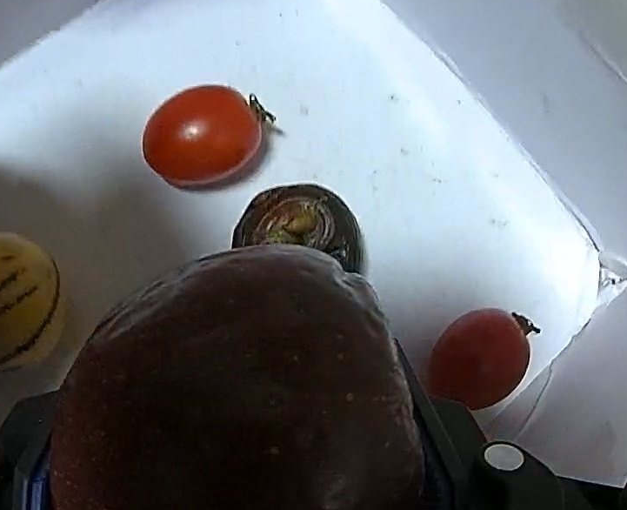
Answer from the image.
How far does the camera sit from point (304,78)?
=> Roughly 0.210 metres from the viewpoint.
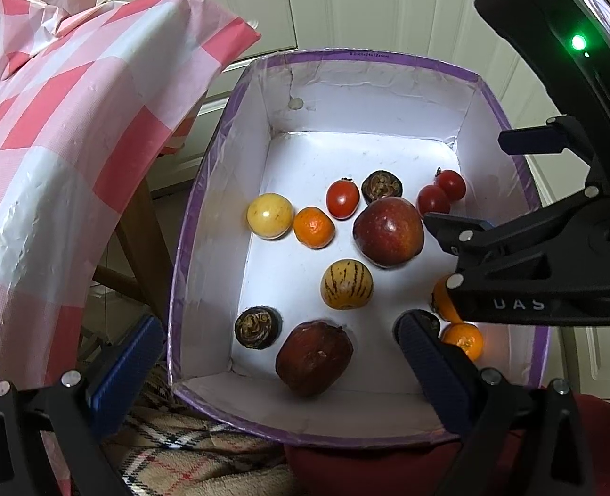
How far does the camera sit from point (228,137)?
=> Roughly 0.232 metres from the viewpoint.
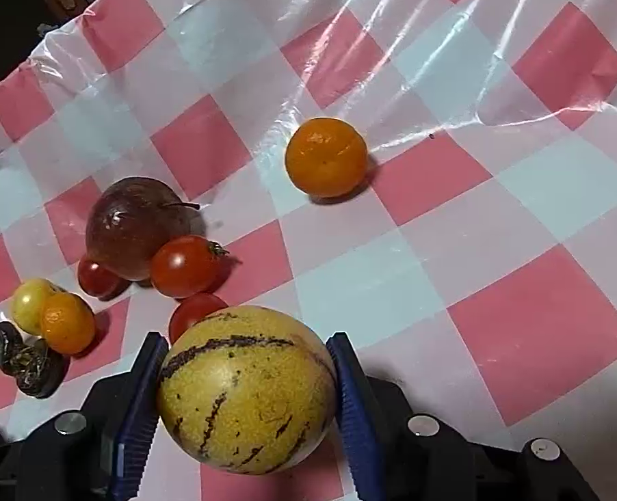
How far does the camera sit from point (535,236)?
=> Roughly 0.163 metres from the viewpoint.
